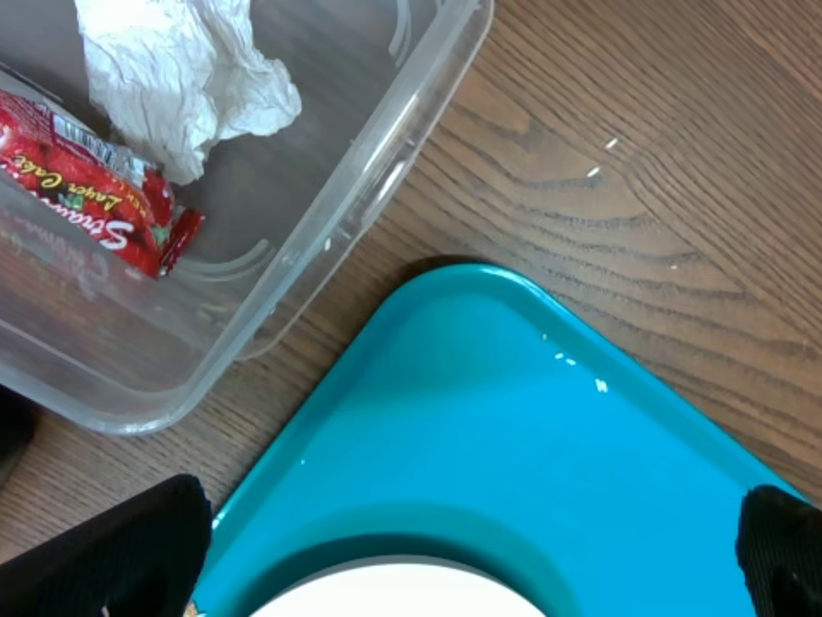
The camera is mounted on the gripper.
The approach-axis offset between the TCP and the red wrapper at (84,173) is 12 centimetres.
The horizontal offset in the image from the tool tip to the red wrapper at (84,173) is 13 centimetres to the left.
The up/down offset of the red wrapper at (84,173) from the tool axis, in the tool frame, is 3 centimetres up.
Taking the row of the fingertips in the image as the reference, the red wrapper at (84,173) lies above it.
